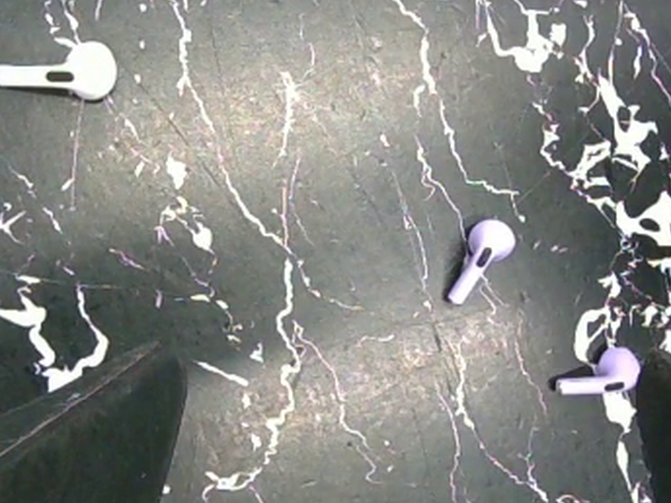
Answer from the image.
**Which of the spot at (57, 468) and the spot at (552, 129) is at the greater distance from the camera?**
The spot at (552, 129).

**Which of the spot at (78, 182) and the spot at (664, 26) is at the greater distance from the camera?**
The spot at (664, 26).

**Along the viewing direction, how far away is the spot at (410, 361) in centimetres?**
About 26.8 centimetres.

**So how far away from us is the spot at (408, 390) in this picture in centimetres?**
About 26.9 centimetres.

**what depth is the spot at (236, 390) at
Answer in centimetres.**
About 25.5 centimetres.

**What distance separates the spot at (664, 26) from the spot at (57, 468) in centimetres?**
About 27.3 centimetres.

